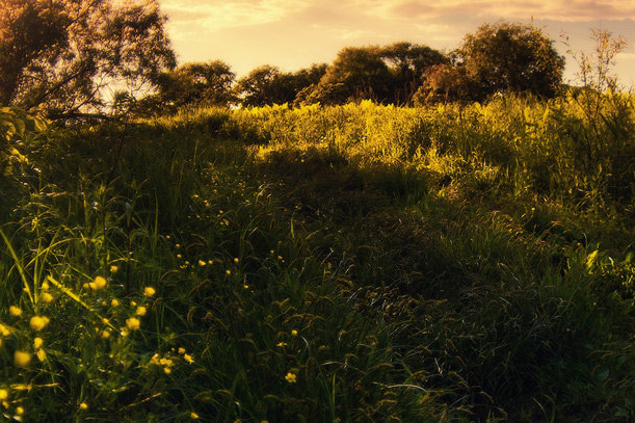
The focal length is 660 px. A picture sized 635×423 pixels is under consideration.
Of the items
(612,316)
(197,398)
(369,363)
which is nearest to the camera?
(197,398)

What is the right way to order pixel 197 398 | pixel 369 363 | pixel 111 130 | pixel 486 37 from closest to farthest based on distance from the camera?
1. pixel 197 398
2. pixel 369 363
3. pixel 111 130
4. pixel 486 37

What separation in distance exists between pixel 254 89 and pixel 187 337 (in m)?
34.3

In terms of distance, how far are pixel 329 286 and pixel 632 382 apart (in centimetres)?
159

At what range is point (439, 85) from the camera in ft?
62.4

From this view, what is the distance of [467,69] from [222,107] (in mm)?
6868

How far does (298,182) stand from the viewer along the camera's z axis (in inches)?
270

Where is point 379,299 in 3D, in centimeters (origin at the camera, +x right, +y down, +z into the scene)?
(38, 54, 394)

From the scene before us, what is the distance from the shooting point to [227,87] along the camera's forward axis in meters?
29.9

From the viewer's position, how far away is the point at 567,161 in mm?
6399

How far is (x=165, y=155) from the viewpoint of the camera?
561cm

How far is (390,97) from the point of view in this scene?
103ft

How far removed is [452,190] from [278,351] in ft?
12.9

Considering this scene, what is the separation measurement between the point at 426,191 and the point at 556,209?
129 cm

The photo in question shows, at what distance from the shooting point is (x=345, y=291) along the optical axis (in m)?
3.85

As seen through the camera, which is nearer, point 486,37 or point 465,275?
point 465,275

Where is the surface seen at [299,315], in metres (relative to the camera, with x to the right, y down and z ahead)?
(-0.07, 0.43, 2.70)

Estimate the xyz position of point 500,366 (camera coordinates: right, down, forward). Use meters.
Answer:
(0.94, 0.80, 3.33)

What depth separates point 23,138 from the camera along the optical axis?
4936mm

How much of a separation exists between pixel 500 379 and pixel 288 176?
4157mm

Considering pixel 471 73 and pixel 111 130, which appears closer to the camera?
pixel 111 130

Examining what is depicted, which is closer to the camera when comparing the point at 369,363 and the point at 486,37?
the point at 369,363

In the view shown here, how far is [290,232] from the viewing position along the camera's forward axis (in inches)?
165
